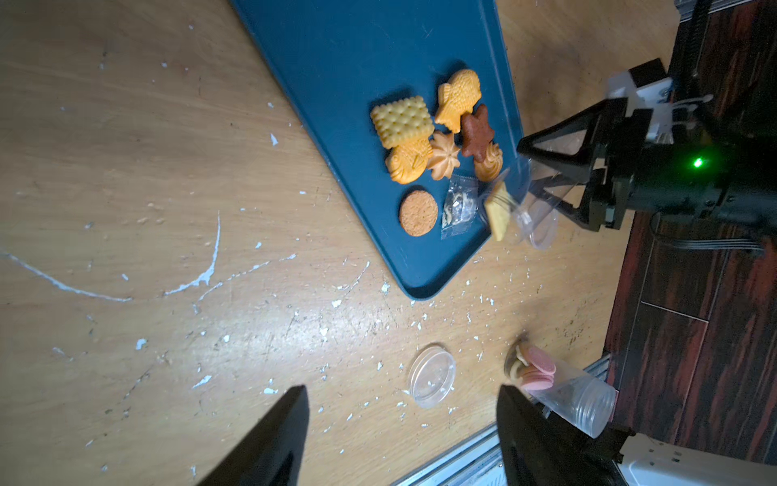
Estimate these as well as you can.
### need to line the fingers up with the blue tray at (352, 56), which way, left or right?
left

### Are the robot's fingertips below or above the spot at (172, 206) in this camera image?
below

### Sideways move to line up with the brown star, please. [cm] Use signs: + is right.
8.1

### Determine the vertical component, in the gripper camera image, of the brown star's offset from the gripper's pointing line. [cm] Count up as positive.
5.8

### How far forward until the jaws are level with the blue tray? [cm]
18.5

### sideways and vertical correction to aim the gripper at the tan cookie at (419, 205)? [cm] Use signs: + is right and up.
[2.1, 0.3]

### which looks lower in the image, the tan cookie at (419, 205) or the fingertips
the fingertips

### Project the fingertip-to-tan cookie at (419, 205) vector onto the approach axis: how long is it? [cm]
18.7

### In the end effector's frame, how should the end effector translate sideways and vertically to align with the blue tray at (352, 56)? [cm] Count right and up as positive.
[-3.5, 11.5]

